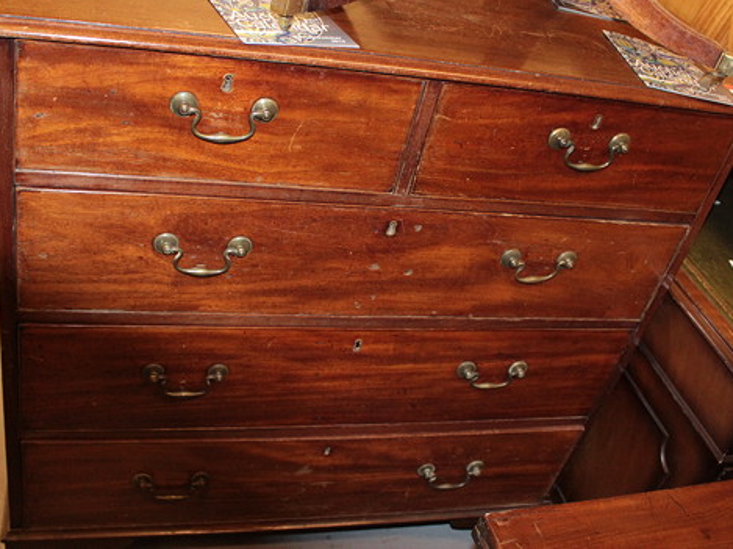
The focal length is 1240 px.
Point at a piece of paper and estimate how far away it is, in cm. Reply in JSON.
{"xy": [264, 22], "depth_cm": 139.8}
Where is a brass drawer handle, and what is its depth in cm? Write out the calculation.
Pixel: (221, 136)
Opposite edges: (171, 110), (272, 119)
Size in the image = sqrt((272 - 171)**2 + (119 - 110)**2) = 101 px
Physical size ~ 11.4 cm
Distance = focal length * physical size / size in the image = 1240 * 11.4 / 101 = 140.0 cm
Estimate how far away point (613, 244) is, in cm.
164.7
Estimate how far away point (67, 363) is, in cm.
157.3
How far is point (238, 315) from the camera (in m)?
1.588
